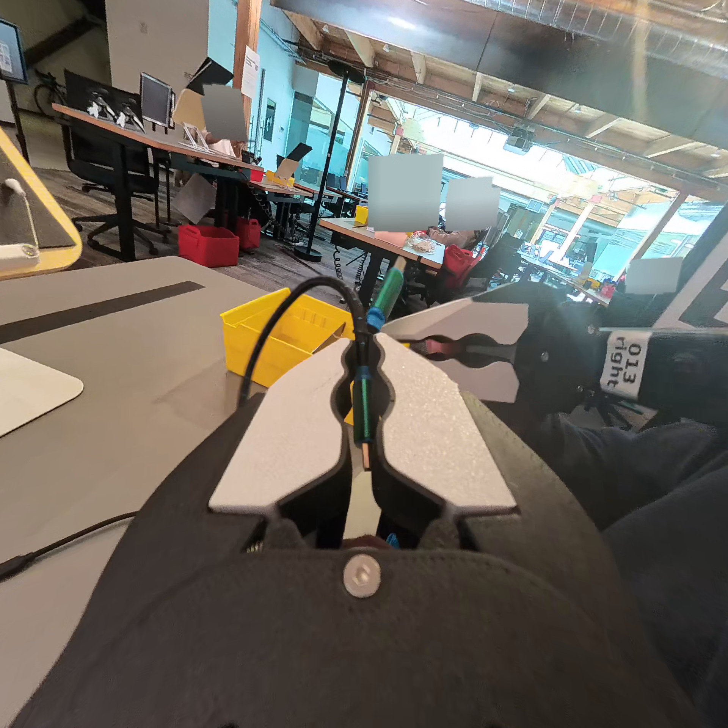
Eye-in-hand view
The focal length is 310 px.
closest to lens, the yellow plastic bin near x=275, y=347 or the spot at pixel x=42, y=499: spot at pixel x=42, y=499
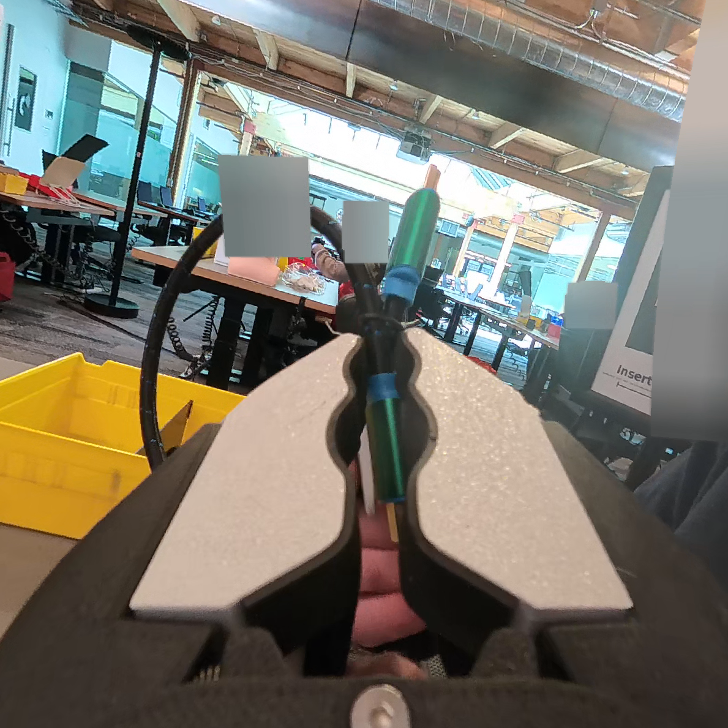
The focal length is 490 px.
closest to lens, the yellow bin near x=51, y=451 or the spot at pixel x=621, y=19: yellow bin near x=51, y=451
